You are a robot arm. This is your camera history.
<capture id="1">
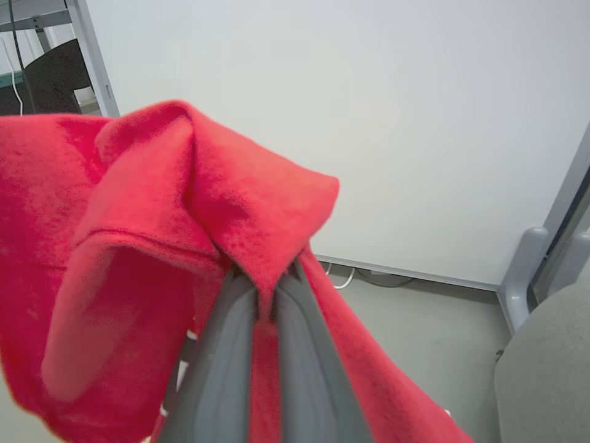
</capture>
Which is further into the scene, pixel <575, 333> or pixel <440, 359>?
Pixel <440, 359>.

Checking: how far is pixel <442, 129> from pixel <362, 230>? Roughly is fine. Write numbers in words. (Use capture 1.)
Twenty-seven centimetres.

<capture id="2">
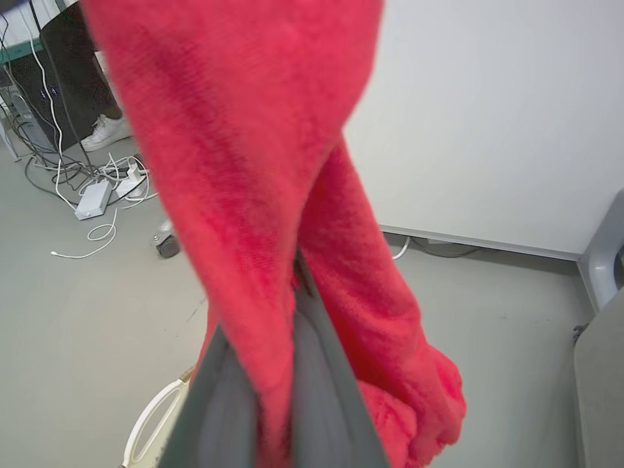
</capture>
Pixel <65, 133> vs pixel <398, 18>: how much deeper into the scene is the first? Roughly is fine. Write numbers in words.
Ninety-four centimetres.

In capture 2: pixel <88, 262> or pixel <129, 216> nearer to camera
Pixel <88, 262>.

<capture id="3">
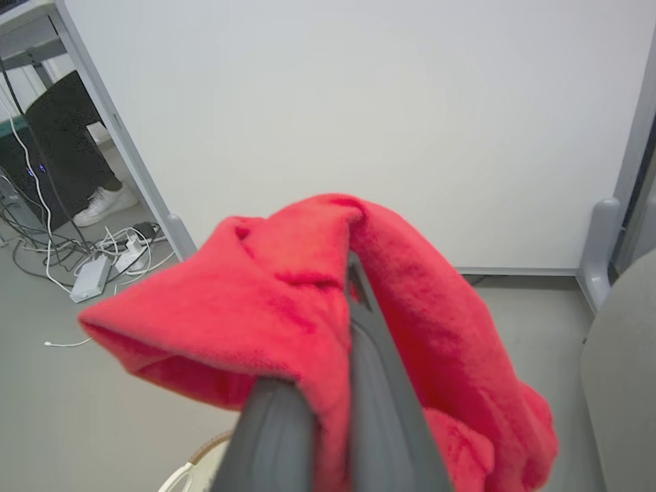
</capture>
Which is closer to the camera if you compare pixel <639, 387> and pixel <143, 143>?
Pixel <639, 387>.

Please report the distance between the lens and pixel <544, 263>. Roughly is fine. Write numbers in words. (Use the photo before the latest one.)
Seventy-four centimetres.

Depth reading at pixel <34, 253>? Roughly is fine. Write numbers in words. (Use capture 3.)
One hundred forty-nine centimetres.

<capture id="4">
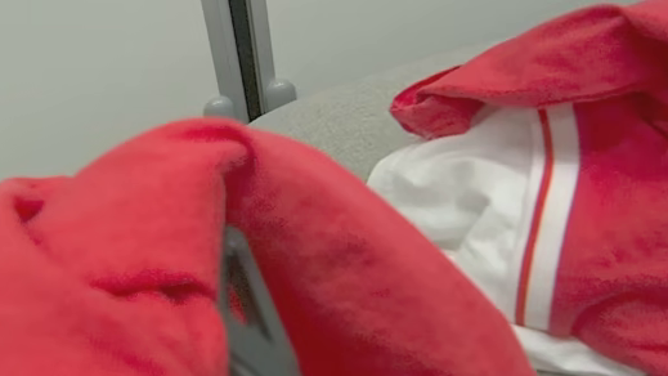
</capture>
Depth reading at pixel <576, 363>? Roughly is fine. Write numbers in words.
Twenty-five centimetres.

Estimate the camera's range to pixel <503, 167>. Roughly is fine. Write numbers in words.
Twenty-eight centimetres.

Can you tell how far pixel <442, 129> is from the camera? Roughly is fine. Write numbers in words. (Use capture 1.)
Fifty-five centimetres.

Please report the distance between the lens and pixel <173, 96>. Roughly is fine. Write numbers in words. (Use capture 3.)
Sixty-six centimetres.

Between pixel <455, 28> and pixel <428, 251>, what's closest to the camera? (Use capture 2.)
Pixel <455, 28>.

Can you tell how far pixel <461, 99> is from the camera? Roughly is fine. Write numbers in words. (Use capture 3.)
Fifty-three centimetres.

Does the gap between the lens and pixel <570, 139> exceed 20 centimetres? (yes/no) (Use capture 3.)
Yes.

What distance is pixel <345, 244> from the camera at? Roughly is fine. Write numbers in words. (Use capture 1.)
Seventy-five centimetres.

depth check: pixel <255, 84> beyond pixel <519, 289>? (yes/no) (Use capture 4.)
Yes.

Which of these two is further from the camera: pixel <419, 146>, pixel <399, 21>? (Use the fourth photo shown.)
Pixel <399, 21>.

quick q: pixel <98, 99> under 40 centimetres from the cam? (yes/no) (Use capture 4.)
No.

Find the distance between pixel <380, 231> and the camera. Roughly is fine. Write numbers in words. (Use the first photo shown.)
Seventy centimetres.

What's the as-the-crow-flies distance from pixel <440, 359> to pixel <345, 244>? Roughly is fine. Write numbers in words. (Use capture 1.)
Thirty-one centimetres.

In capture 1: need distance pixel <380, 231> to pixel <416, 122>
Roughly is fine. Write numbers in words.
Twenty-five centimetres.

